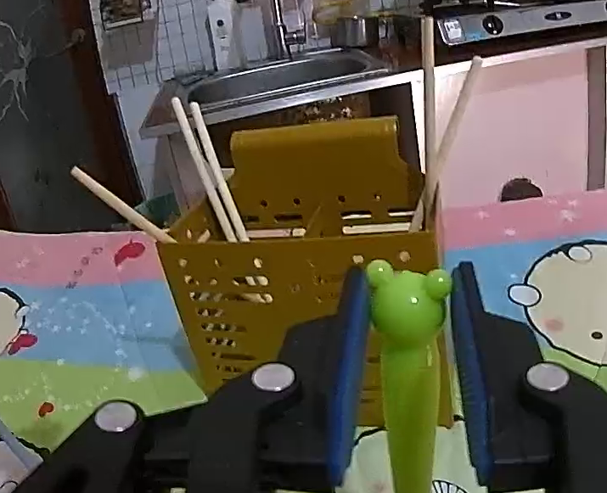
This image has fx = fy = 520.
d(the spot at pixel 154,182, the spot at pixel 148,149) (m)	0.1
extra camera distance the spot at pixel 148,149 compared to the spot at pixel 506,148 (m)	0.4
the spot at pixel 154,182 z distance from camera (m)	1.7
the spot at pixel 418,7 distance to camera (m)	1.4
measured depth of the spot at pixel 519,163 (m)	1.3
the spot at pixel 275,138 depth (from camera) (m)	0.3
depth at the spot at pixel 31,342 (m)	0.4
